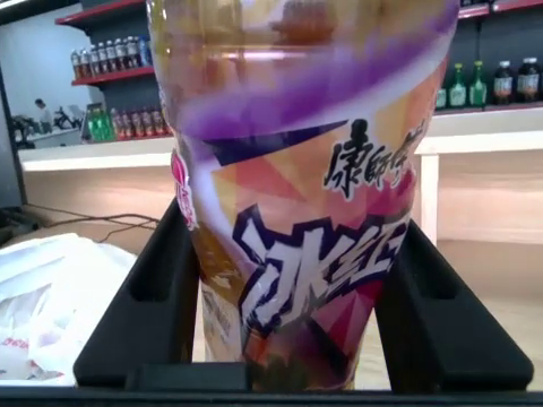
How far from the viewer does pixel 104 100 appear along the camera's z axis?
254.1 cm

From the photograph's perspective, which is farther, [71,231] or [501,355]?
[71,231]

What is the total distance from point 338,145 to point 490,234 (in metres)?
0.551

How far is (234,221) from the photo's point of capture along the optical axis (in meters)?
0.073

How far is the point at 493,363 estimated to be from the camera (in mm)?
68

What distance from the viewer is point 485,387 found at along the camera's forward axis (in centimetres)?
6.7

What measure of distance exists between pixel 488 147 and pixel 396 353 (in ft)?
1.280

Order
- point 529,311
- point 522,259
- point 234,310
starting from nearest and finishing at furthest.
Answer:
point 234,310 → point 529,311 → point 522,259

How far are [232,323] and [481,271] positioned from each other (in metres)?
0.471

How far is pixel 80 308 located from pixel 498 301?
0.470 m

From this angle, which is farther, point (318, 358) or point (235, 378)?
point (318, 358)

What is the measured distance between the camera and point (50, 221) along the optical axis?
86.0 centimetres

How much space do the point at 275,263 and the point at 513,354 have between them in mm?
46

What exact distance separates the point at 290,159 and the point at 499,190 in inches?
20.77

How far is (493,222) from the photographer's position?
522mm

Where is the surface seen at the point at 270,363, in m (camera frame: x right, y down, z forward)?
(0.000, 0.040, 0.093)

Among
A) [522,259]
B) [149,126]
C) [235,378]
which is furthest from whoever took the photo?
[149,126]

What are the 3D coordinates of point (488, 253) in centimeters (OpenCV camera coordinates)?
(28.6, 6.7, 50.9)

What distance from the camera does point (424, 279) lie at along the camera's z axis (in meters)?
0.090

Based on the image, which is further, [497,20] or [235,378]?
[497,20]

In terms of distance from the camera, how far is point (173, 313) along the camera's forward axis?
0.254 ft

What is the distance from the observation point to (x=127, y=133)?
2.263m

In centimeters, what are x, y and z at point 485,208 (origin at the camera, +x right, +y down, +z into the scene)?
(28.8, 0.7, 51.9)
